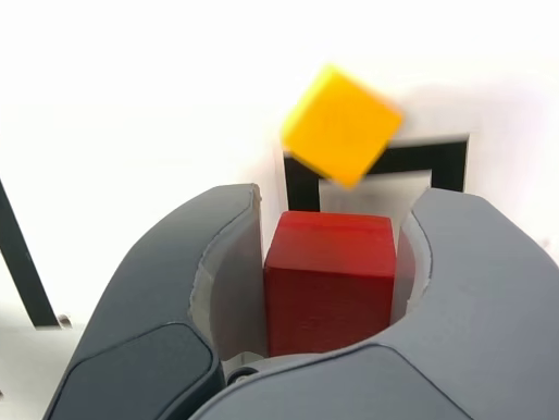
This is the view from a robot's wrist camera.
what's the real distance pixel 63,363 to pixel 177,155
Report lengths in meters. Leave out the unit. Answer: 0.189
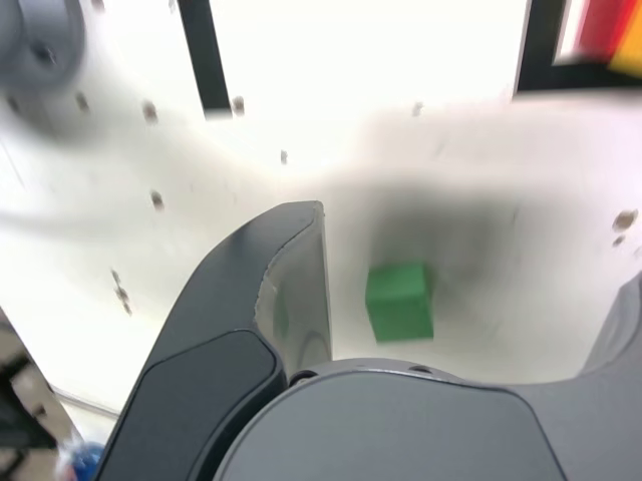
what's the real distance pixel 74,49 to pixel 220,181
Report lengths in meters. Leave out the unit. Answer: 0.119
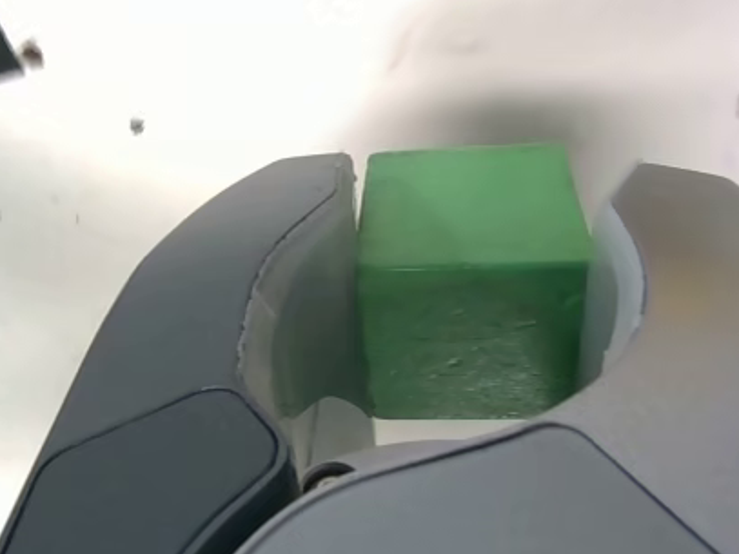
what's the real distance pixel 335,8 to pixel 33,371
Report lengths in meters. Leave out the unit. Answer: 0.220
